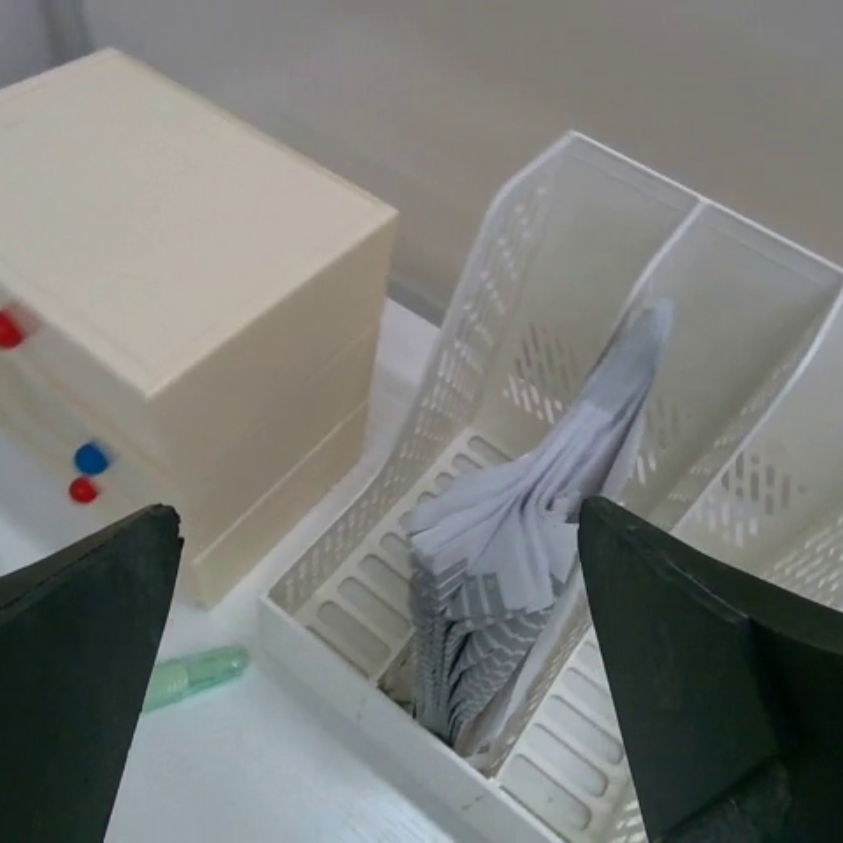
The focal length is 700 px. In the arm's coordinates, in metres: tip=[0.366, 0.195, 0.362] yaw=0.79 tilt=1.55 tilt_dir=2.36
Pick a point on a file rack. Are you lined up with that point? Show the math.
File rack: at (538, 229)
Going straight down, the gripper lands at: (310, 810)
Offset right in the image ≈ 0.100 m
Offset up in the image ≈ 0.263 m
Image right, in the arm's axes = (cos(yaw), sin(yaw)) = (cos(0.79), sin(0.79)) = (0.704, 0.710)
Image up, in the arm's axes = (-sin(yaw), cos(yaw)) = (-0.710, 0.704)
Move = offset right · image right + offset up · image up = 0.100 · (0.704, 0.710) + 0.263 · (-0.710, 0.704) = (-0.116, 0.256) m
Target = tip + move = (0.366, 0.195) + (-0.116, 0.256) = (0.250, 0.451) m
Distance to move = √((-0.116)² + 0.256²) = 0.281 m
Lined up (within 0.02 m)? 0.281 ≥ 0.02, so no
